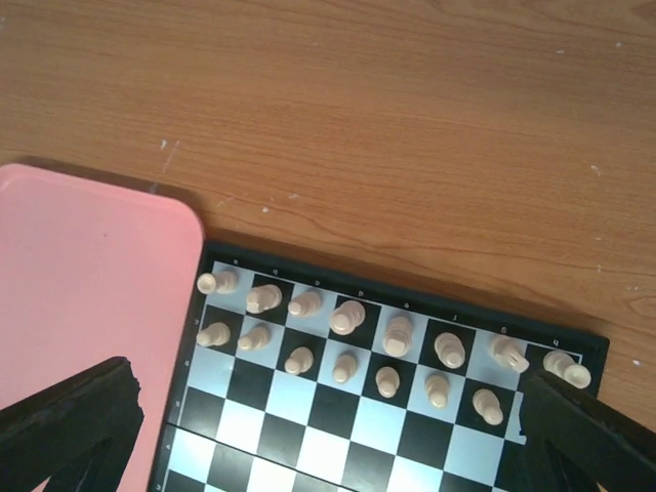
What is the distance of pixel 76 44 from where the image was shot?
35.4 cm

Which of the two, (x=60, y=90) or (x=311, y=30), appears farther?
(x=60, y=90)

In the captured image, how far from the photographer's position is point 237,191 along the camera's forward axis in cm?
31.5

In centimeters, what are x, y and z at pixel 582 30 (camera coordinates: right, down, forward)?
(17.4, -14.7, 27.1)

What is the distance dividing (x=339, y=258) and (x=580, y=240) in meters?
0.16

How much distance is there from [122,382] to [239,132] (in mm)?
262

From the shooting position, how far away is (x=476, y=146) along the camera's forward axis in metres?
0.28

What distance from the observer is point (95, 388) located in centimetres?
7.5

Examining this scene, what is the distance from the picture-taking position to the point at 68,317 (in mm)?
337

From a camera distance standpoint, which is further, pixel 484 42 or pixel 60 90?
pixel 60 90

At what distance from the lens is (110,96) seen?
13.55 inches

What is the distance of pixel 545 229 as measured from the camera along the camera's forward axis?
269 millimetres

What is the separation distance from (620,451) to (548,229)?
0.774 ft

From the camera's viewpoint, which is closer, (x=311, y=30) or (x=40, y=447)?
(x=40, y=447)

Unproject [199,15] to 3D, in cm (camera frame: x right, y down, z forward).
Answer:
(-10.8, -19.1, 33.1)

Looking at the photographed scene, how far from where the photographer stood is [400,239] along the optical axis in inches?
11.34

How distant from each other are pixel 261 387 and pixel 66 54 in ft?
1.11

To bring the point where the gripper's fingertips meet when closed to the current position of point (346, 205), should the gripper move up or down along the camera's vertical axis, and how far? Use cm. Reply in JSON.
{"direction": "up", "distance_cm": 6.3}

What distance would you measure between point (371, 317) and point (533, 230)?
0.409 feet

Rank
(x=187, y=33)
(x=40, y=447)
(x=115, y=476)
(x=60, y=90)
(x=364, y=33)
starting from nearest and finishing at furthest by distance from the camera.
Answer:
1. (x=40, y=447)
2. (x=115, y=476)
3. (x=364, y=33)
4. (x=187, y=33)
5. (x=60, y=90)

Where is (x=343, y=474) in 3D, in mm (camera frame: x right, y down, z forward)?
(10, 156, 272)

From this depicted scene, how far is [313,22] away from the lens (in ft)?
1.02

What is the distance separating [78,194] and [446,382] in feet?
1.08

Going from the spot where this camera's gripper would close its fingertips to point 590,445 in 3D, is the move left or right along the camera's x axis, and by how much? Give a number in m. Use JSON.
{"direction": "right", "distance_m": 0.044}

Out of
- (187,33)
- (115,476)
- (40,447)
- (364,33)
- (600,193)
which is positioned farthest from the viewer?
(187,33)

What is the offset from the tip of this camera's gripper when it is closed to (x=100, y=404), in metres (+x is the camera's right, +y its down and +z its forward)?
(-0.045, -0.003, -0.018)

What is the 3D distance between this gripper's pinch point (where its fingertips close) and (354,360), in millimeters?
184
